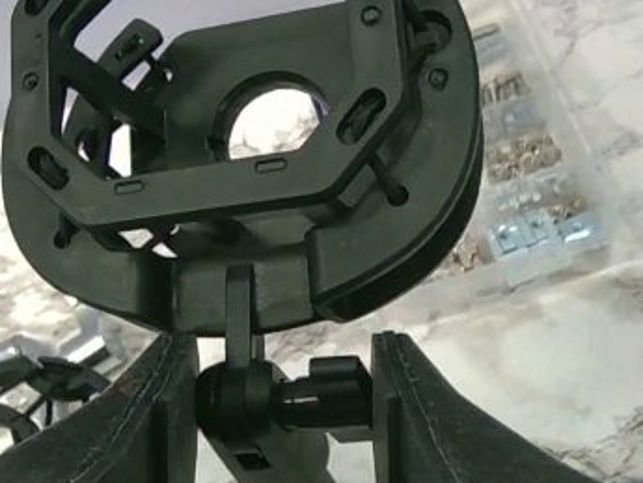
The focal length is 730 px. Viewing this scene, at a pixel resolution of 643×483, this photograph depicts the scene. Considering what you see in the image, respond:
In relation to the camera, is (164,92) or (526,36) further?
(526,36)

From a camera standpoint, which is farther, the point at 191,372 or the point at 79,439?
the point at 191,372

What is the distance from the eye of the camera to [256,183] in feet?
0.432

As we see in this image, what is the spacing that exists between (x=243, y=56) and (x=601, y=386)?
283mm

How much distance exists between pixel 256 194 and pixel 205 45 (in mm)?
67

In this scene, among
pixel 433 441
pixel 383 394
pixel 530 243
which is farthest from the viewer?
pixel 530 243

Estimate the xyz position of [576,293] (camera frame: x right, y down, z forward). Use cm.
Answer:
(14.1, 2.9, 40.4)

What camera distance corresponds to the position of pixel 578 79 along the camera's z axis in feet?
1.538

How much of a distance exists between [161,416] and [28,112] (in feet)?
0.249

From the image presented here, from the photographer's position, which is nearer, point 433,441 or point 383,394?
point 433,441

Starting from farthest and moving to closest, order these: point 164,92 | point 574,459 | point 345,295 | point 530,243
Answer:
1. point 530,243
2. point 574,459
3. point 164,92
4. point 345,295

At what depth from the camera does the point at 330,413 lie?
14.1 centimetres

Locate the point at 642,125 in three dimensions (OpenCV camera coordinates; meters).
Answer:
(0.193, -0.070, 0.441)

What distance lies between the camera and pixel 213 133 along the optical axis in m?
0.177

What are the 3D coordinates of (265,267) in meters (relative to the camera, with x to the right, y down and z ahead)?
(-0.011, 0.005, 0.148)

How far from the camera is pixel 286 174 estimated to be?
131 mm

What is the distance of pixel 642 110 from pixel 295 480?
374mm

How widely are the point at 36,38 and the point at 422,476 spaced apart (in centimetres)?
11.7

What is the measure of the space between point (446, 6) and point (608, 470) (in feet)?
0.950

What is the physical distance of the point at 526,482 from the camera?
0.074 metres

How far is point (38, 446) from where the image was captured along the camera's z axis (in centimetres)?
8.9

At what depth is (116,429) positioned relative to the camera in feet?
0.306

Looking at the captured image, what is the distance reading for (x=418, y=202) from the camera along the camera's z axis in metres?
0.137
